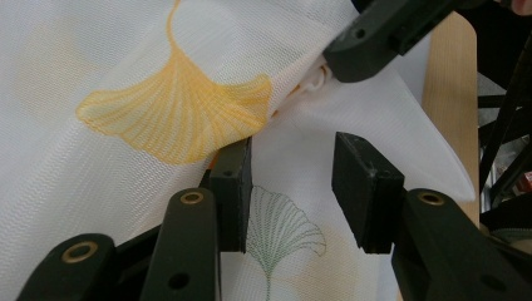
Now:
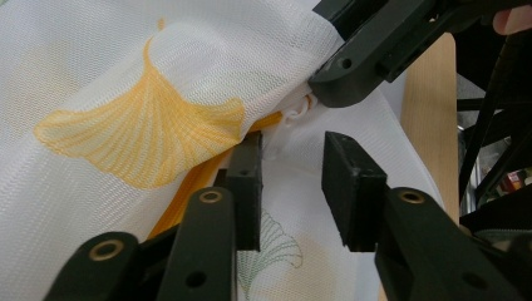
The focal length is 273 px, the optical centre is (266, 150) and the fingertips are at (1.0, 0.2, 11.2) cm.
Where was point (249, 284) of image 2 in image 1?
[271, 269]
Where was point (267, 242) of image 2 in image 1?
[292, 229]
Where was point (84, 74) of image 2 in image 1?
[108, 52]
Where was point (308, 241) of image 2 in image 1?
[331, 230]
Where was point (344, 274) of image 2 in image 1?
[367, 264]
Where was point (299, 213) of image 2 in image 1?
[322, 201]
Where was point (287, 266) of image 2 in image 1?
[311, 254]
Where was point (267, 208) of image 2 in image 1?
[290, 195]
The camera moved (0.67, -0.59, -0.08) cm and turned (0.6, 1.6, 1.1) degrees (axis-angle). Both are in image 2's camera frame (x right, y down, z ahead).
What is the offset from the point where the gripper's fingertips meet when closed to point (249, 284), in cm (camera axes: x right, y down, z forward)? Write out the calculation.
Same point in image 1: (271, 269)
Lens distortion: small
With the camera's turn undone = (271, 269) rotated by (-0.6, -1.6, -1.1) degrees = (266, 272)
Disparity in x = 266 - 249 = 17 px
Pixels from centre = 266 - 266 = 0 px
Depth = (focal length * move right - pixels from centre * move ahead) / disparity = (273 * 0.67 - 0 * (-0.08)) / 17 = (182.91 - 0) / 17 = 182.91 / 17 = 10.8 cm
Right of the camera = (x - centre x) * depth / focal length = (249 - 266) * 10.8 / 273 = -0.7 cm
Down from the camera = (y - centre y) * depth / focal length = (284 - 150) * 10.8 / 273 = 5.3 cm
From the fingertips = (right, down, depth) - fingertips = (-0.7, 5.3, 10.8) - (1.0, 0.2, 11.2) = (-1.7, 5.1, -0.4) cm
Is that point where the fingertips would close? no
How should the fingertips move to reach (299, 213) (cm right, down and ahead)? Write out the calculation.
Same point in image 1: (322, 201)
Lens distortion: small, but the shift is too small to rely on once the turn is undone
Estimated depth: about 14.3 cm
Right of the camera = (x - centre x) * depth / focal length = (299 - 266) * 14.3 / 273 = 1.7 cm
Down from the camera = (y - centre y) * depth / focal length = (213 - 150) * 14.3 / 273 = 3.3 cm
From the fingertips = (right, down, depth) - fingertips = (1.7, 3.3, 14.3) - (1.0, 0.2, 11.2) = (0.7, 3.1, 3.1) cm
Is that point where the fingertips would close? no
